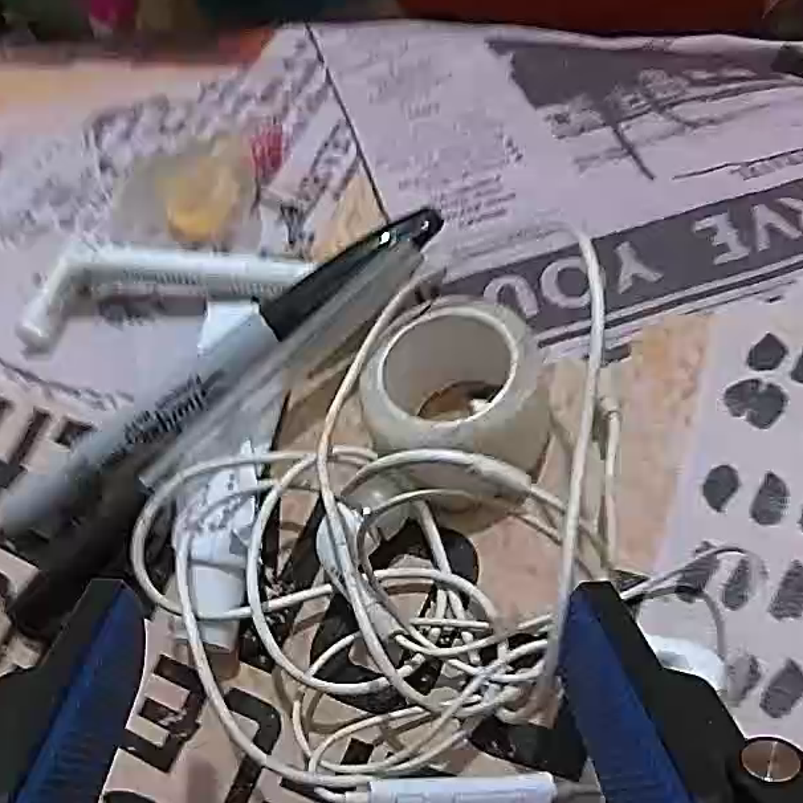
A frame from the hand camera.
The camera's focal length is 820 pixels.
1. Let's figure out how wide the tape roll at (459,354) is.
around 1.4 inches
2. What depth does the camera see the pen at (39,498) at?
around 7.8 inches
